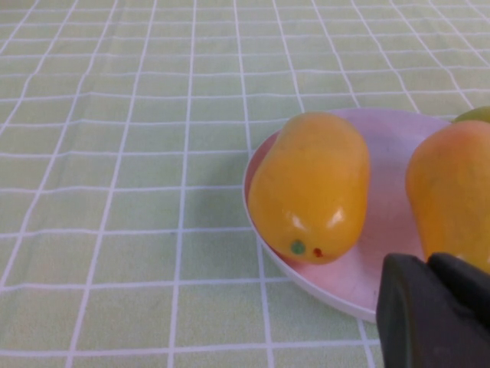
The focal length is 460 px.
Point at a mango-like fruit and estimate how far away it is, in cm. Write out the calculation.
Location: (307, 203)
Endpoints: (253, 176), (367, 197)
Apparent size = √((367 − 253)² + (197 − 176)²) = 116 px
True size ≈ 6.2 cm
Distance from the camera = focal length × true size ÷ apparent size = 460 × 6.2 ÷ 116 = 24.6 cm
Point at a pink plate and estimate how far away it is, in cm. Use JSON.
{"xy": [346, 284], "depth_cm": 25.5}
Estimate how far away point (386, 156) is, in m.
0.338
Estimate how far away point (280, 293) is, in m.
0.253
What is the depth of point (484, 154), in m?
0.232
